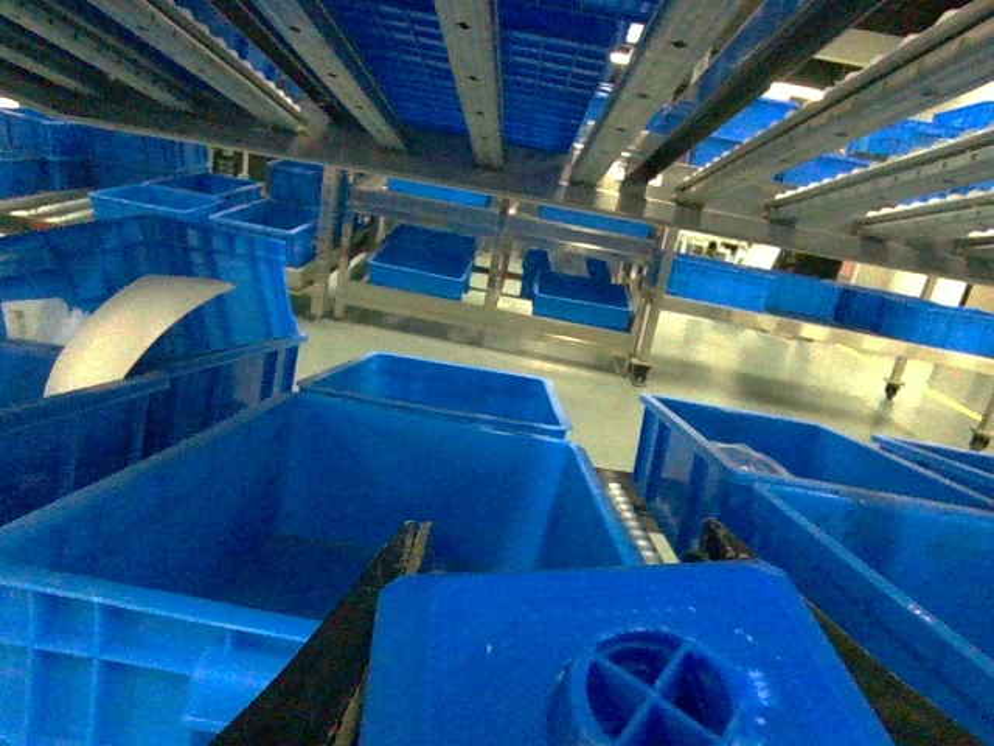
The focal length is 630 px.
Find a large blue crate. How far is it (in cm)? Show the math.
Location: (709, 653)
Edge pixels: (371, 654), (834, 654)
Size in pixels = 834 − 371 = 463 px
True size ≈ 4.5 cm
Distance = focal length × true size ÷ size in pixels = 630 × 4.5 ÷ 463 = 6.1 cm
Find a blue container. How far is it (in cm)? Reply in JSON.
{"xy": [494, 400], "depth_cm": 106.7}
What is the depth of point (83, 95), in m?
0.931
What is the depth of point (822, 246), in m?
0.967
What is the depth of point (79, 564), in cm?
32.2
